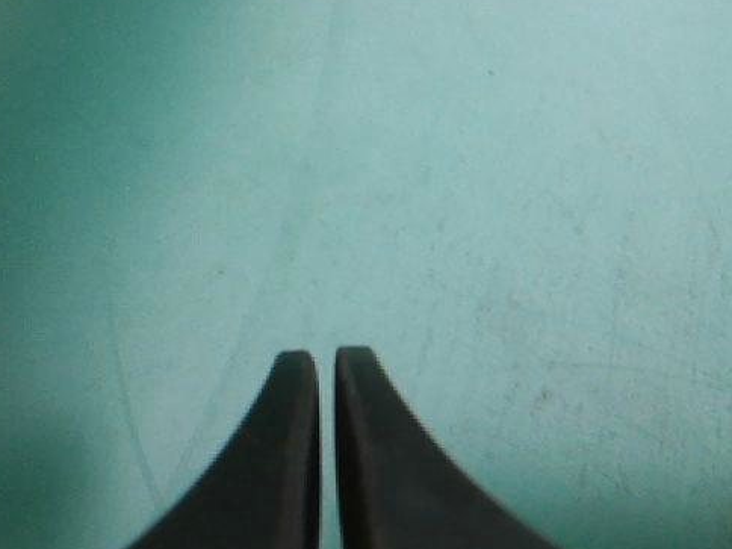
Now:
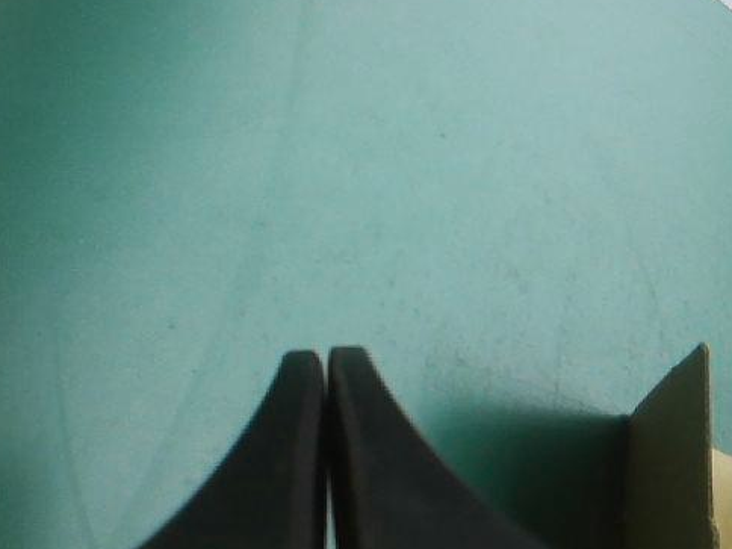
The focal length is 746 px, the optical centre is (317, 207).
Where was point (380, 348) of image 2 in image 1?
[431, 292]
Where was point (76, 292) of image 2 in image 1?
[124, 239]
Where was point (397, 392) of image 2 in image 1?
[449, 335]
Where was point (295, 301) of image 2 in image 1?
[344, 245]
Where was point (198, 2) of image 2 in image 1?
out of view
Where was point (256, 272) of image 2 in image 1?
[303, 217]
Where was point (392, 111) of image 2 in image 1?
[438, 48]
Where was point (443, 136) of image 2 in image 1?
[492, 74]
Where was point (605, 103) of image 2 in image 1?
[662, 34]
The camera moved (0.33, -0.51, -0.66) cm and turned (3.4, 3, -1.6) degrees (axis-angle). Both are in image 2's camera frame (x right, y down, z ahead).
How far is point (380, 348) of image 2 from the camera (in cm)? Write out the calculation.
In image 1: (431, 292)
Lens distortion: small
With the camera's turn undone = (431, 292) rotated by (-3.4, -3, 1.6) degrees = (389, 339)
Disparity in x = 389 − 380 = 9 px, too small to triangulate
Depth ≈ 30.7 cm
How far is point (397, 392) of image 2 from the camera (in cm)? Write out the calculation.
In image 1: (449, 335)
Lens distortion: small
With the camera's turn undone = (449, 335) rotated by (-3.4, -3, 1.6) degrees = (406, 383)
Disparity in x = 406 − 397 = 9 px, too small to triangulate
Depth ≈ 30.3 cm
